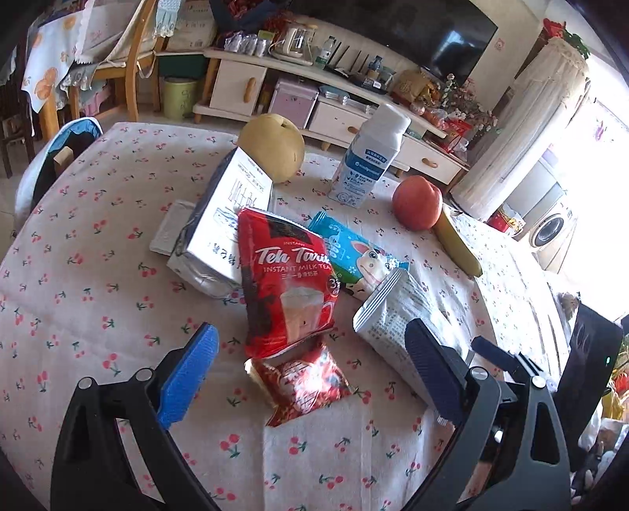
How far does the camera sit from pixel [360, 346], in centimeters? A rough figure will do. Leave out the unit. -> 19
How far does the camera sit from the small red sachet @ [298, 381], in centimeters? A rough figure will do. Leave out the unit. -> 13
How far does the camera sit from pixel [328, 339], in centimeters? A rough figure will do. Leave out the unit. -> 19
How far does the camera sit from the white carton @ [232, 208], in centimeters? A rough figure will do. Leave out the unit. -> 17
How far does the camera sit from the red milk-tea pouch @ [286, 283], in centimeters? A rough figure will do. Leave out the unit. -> 16
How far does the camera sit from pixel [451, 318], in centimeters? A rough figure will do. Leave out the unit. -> 25
